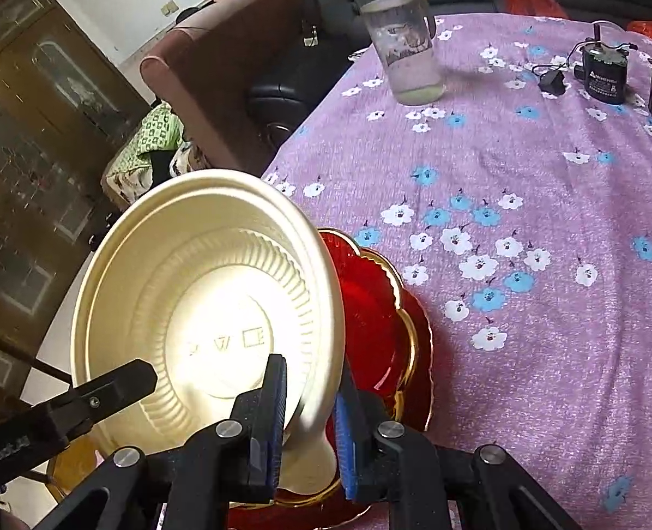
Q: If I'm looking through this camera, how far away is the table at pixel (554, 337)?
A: Approx. 0.18m
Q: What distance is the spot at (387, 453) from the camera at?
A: Approx. 0.07m
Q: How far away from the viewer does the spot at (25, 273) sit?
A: Approx. 2.00m
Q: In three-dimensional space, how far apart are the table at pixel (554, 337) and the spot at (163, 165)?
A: Approx. 1.85m
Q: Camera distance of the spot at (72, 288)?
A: Approx. 2.30m
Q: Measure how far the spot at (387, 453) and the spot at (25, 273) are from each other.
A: Approx. 3.22m
